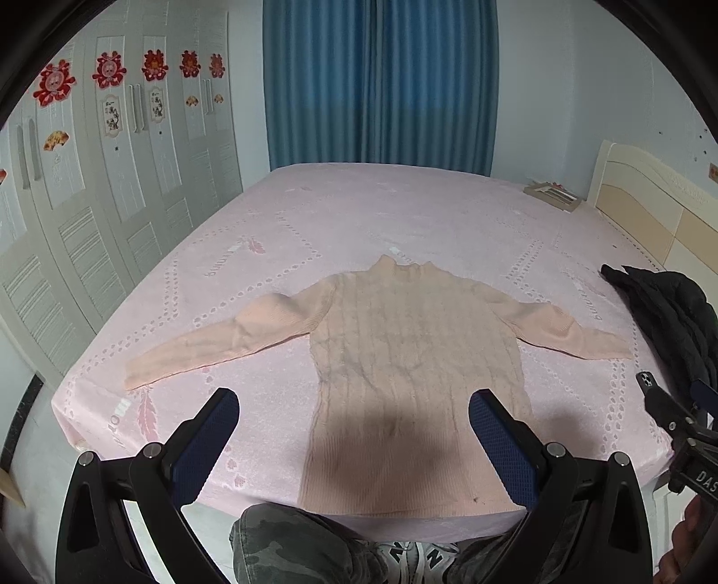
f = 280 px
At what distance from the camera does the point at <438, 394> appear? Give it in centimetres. 35.1 centimeters
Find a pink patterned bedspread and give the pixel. <359, 215>
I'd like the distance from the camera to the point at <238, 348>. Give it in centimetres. 42.4 centimeters
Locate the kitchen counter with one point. not in the image
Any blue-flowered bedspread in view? no
